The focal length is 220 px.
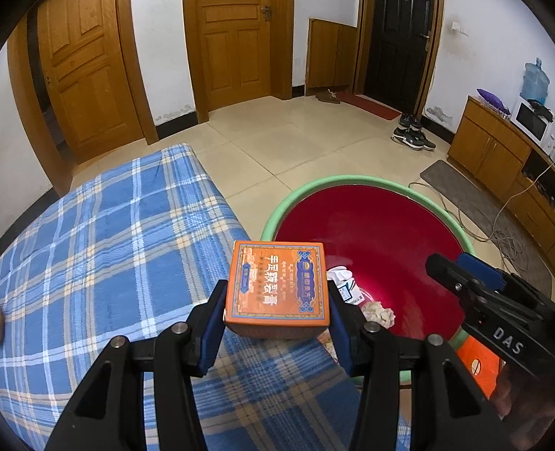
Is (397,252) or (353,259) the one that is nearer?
(397,252)

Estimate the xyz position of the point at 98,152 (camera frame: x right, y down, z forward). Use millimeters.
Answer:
(-1569, -651, 1393)

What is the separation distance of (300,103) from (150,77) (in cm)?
135.4

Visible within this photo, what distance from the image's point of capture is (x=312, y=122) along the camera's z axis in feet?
5.23

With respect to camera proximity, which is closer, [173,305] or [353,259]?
[173,305]

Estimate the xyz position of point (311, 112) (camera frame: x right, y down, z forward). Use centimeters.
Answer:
(29.1, -98.5, 173.9)

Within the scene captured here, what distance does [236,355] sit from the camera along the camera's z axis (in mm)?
129

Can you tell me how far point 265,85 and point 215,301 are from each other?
235.9 centimetres

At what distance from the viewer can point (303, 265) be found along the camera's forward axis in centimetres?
10.5

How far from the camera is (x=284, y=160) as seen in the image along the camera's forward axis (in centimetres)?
123.9

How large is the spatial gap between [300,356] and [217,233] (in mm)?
124

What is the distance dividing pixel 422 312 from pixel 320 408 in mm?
234

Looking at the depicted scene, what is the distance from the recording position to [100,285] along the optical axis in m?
0.15

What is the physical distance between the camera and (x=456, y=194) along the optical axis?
42.19 inches

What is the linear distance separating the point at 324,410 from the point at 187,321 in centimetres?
10.5

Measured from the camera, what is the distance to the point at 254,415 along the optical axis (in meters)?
0.10

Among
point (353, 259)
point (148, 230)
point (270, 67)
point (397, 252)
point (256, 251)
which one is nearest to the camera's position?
point (256, 251)

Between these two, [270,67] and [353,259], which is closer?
[353,259]

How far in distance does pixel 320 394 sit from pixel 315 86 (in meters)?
2.53

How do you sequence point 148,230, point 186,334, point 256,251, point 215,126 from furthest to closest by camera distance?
point 215,126, point 148,230, point 256,251, point 186,334

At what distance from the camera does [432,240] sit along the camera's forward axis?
246 millimetres

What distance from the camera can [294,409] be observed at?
0.339 feet

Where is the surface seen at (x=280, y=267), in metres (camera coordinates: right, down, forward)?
(0.002, 0.020, 0.104)
